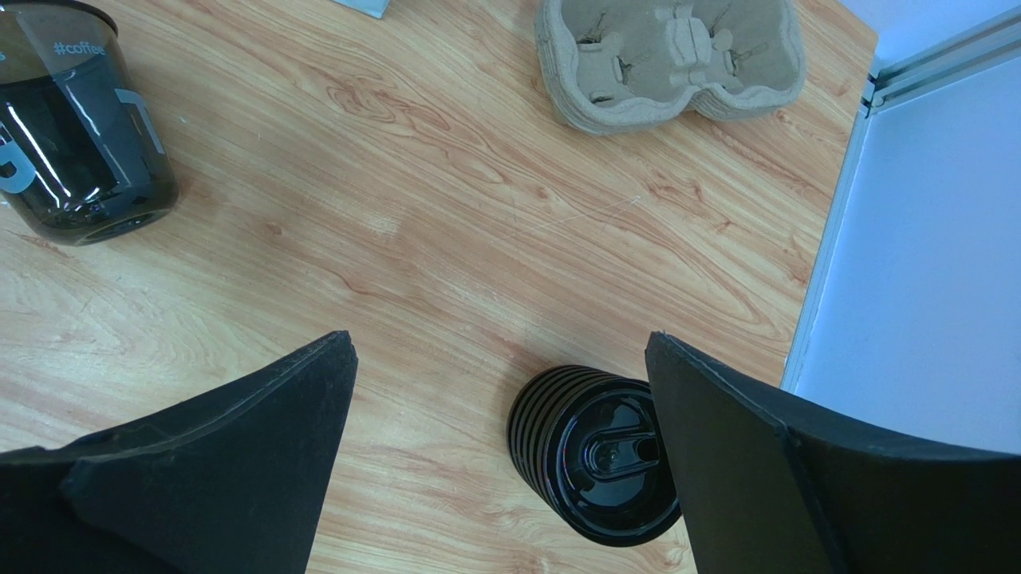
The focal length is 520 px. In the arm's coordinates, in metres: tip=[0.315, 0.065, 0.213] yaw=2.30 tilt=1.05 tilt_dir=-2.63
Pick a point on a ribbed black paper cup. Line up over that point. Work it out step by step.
Ribbed black paper cup: pixel (583, 427)
Going straight down, the gripper lands at: (396, 349)
Gap right in the picture ~ 0.090 m
Gap up in the picture ~ -0.043 m
Picture right, in the arm's axes = (cos(yaw), sin(yaw)) = (cos(2.30), sin(2.30)) = (-0.666, 0.746)
Picture up, in the arm's axes = (-sin(yaw), cos(yaw)) = (-0.746, -0.666)
Move = gap right * picture right + gap up * picture up = 0.090 * (-0.666, 0.746) + (-0.043) * (-0.746, -0.666) = (-0.028, 0.096) m
Target = tip + move = (0.315, 0.065) + (-0.028, 0.096) = (0.287, 0.161) m
Distance to move = sqrt((-0.028)**2 + 0.096**2) = 0.100 m
Lined up already (within 0.02 m)? 0.100 >= 0.02, so no
